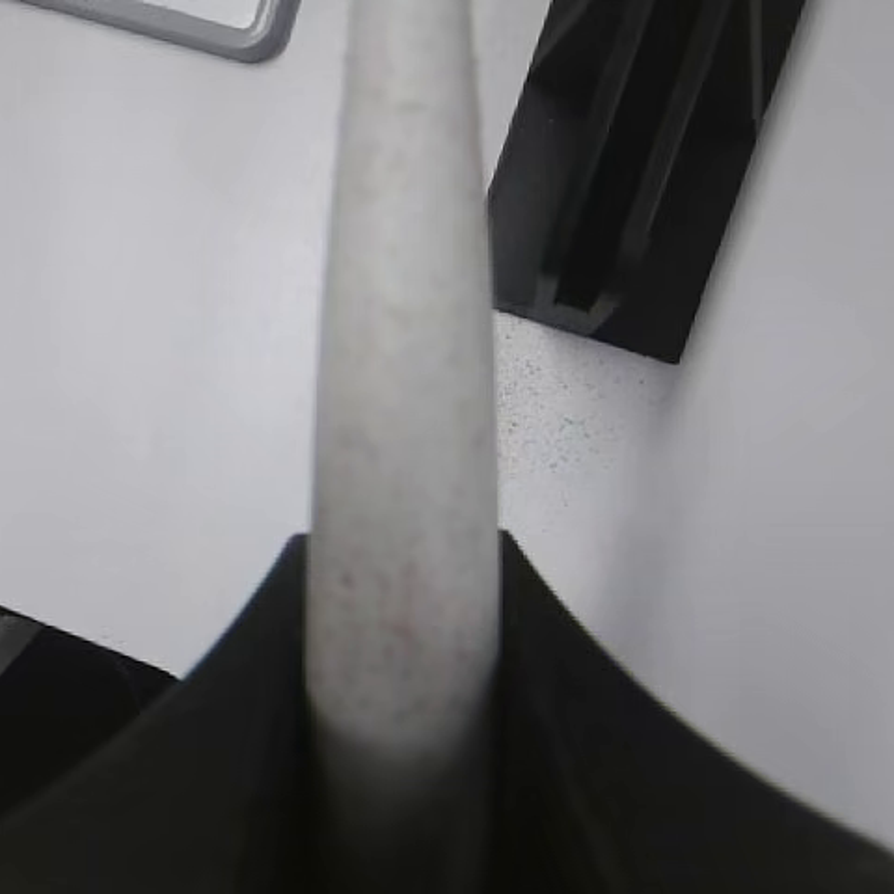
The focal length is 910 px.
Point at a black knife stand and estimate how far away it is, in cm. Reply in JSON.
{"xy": [632, 168], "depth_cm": 18.7}
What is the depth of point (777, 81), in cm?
30.2
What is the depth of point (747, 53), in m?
0.24
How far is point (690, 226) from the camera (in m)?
0.30
